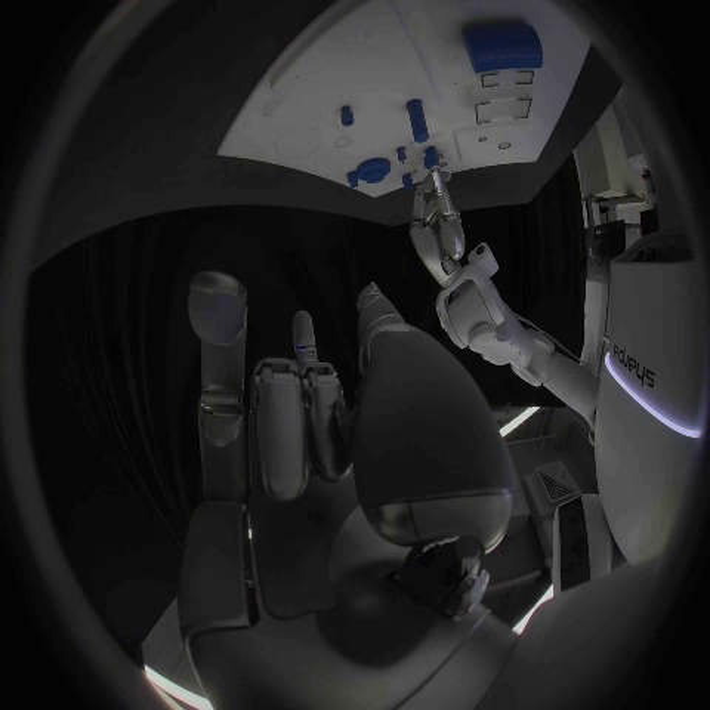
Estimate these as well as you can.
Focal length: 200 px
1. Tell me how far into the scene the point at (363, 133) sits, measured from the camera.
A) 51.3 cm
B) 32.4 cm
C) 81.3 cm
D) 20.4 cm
D) 20.4 cm
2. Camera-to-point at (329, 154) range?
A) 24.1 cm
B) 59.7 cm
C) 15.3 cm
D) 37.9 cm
A) 24.1 cm
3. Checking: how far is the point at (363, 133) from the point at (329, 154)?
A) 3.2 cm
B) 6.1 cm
B) 6.1 cm
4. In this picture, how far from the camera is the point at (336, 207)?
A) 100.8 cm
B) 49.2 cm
B) 49.2 cm
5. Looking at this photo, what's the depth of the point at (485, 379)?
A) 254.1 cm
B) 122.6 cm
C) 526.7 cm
B) 122.6 cm
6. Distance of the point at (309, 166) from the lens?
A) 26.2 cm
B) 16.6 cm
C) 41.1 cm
A) 26.2 cm
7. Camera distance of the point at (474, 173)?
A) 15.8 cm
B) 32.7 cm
B) 32.7 cm
